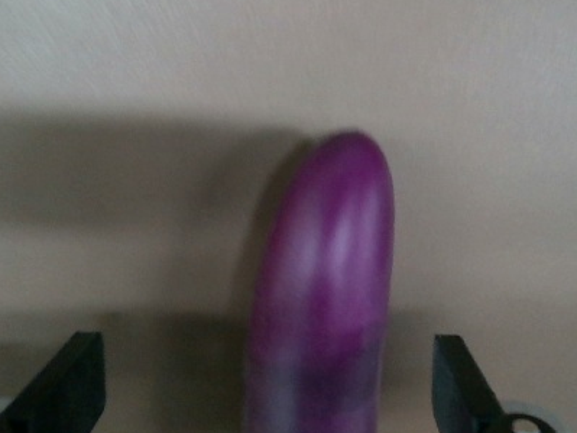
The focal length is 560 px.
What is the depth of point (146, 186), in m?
0.161
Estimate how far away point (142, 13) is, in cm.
15.5
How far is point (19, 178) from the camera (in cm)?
15.0
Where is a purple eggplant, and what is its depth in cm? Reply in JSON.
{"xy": [318, 323], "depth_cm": 15.0}
